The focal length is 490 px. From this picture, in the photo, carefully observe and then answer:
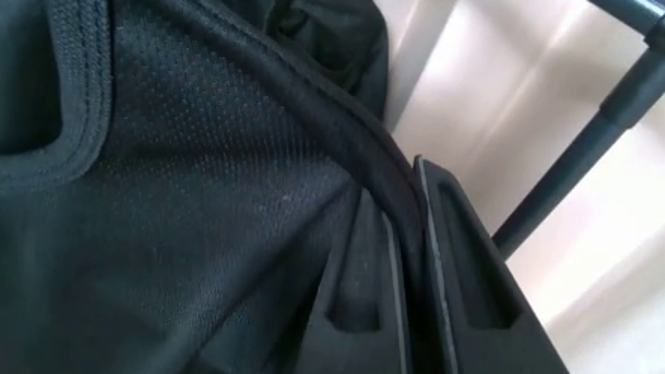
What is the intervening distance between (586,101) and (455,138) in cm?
15.1

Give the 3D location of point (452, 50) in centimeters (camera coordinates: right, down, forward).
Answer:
(13.0, -14.7, 51.7)

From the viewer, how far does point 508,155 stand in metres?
0.54

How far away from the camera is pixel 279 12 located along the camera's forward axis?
19.85 inches

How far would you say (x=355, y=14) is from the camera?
514 mm

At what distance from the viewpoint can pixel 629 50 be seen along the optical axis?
0.42 meters

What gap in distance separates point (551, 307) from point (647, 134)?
0.27 metres

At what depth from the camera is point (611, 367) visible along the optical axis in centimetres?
59.1

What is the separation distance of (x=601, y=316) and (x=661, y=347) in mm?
71

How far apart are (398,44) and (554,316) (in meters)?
0.40

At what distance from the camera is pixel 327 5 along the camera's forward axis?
515 millimetres

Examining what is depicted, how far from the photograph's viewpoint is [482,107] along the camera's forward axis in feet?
1.75

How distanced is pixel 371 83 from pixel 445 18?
118 millimetres

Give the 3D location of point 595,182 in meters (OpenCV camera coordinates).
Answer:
(0.282, -0.005, 0.499)

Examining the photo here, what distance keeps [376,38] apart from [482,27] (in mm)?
115

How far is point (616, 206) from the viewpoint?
0.50 meters

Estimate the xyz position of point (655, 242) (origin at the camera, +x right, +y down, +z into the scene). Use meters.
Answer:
(0.346, 0.059, 0.491)

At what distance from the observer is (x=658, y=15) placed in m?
0.23
